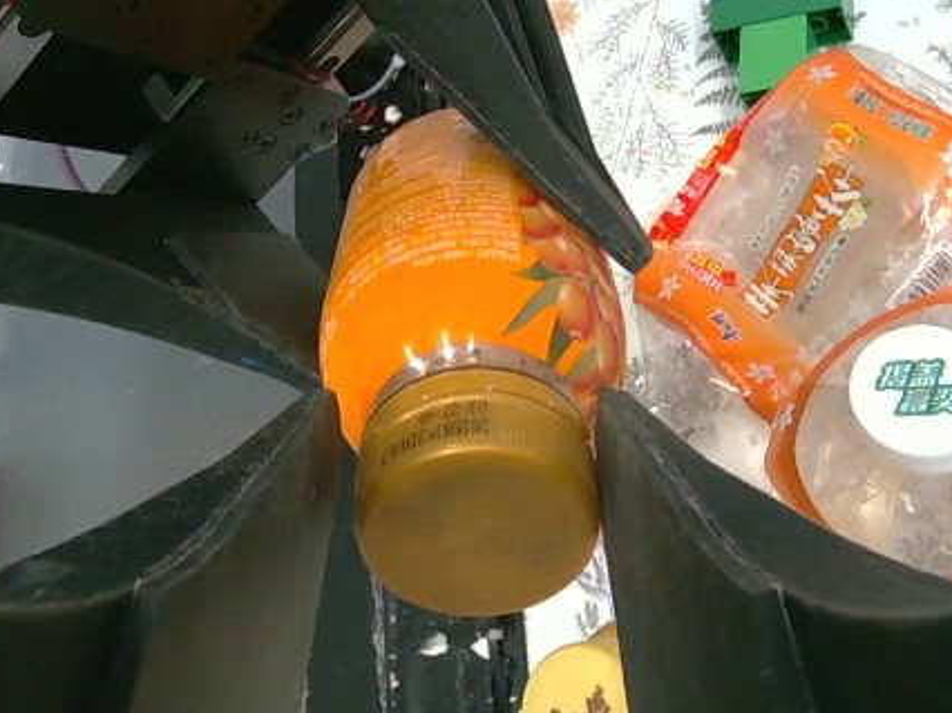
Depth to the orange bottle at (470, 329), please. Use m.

0.152m or so.

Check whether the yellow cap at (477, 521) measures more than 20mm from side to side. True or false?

True

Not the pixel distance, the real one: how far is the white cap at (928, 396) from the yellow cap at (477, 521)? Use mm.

My estimate is 109mm.

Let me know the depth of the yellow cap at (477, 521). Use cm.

Maybe 13.6cm.

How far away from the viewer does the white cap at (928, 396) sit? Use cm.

The white cap at (928, 396) sits about 18.5cm away.

